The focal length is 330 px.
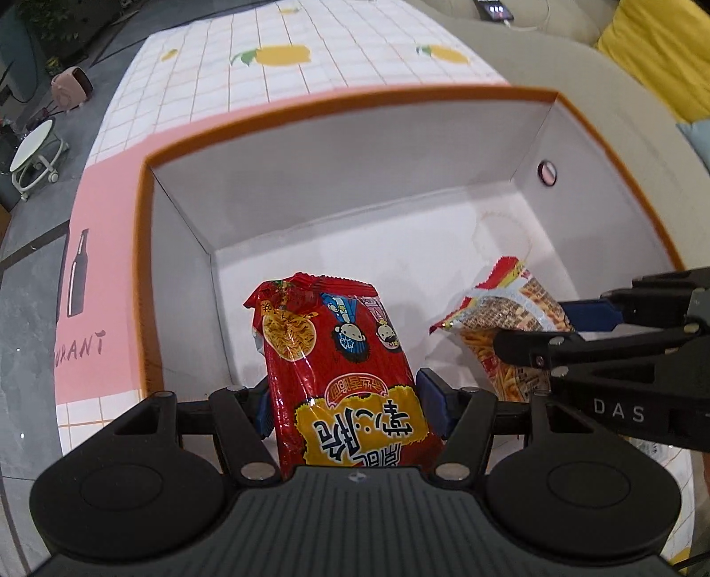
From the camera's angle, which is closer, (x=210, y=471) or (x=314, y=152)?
(x=210, y=471)

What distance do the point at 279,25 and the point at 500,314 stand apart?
23.69 inches

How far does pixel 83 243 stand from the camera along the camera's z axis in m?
0.256

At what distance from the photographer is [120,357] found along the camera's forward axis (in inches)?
8.49

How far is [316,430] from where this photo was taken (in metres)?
0.113

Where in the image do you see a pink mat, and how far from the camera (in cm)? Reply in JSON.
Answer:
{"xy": [102, 275], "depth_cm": 24.2}

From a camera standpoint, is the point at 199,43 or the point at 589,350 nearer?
the point at 589,350

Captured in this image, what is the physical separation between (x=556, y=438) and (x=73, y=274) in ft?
1.258

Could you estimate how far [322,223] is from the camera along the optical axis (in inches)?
10.31

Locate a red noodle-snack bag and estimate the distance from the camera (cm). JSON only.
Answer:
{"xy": [337, 355], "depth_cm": 13.0}

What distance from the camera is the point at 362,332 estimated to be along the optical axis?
13.9 centimetres

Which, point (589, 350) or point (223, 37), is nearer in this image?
point (589, 350)

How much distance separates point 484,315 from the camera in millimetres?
174

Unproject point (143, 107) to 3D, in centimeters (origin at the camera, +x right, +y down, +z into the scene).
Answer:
(-30.6, -27.3, 34.1)

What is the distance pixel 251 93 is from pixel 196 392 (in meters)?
0.360

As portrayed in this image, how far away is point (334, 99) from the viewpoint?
162 millimetres

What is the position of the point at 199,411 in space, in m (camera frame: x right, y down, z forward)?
(-0.048, 0.035, 0.089)

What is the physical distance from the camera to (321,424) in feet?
0.375

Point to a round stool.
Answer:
[37, 150]

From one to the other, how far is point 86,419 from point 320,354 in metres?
0.237

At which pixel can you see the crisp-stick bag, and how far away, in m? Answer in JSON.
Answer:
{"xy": [501, 320], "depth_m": 0.165}
